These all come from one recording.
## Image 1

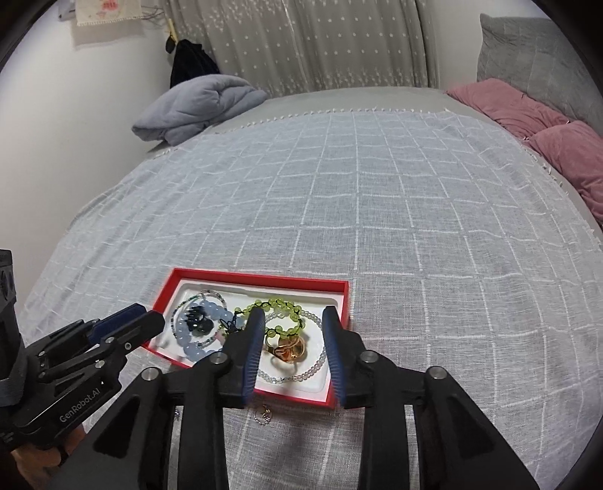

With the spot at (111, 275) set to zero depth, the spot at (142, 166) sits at 46.4 cm.
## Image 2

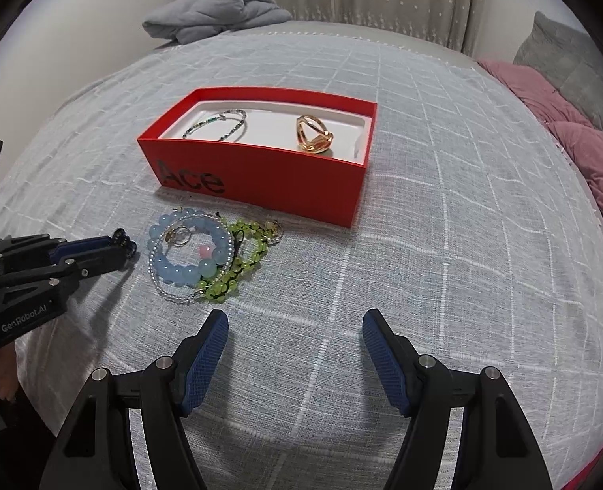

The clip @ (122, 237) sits 15.1 cm from the camera.
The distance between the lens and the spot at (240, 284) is 15.0 cm.
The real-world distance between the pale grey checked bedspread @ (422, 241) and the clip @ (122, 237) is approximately 22.9 cm.
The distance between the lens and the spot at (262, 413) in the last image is 10.7 cm.
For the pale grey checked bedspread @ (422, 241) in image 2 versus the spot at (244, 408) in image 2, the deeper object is the pale grey checked bedspread @ (422, 241) in image 2.
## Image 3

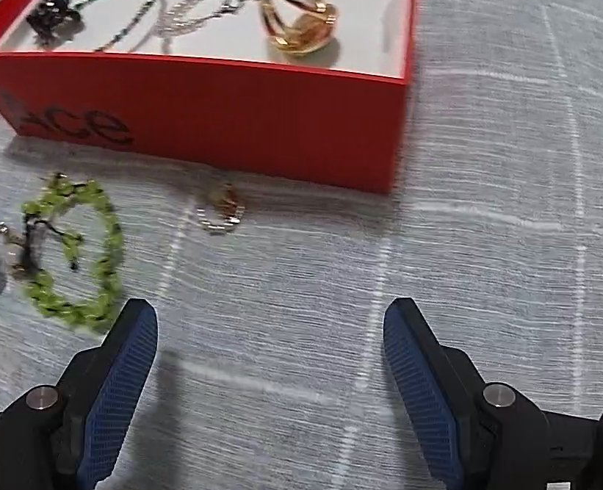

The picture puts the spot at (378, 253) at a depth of 15.2 cm.
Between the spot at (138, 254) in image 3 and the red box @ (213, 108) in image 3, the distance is 6.0 cm.
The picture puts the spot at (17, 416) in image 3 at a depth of 6.8 cm.
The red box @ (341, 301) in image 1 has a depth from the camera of 17.8 cm.
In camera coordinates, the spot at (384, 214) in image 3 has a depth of 15.7 cm.
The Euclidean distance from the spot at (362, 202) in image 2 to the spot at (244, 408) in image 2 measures 16.4 cm.
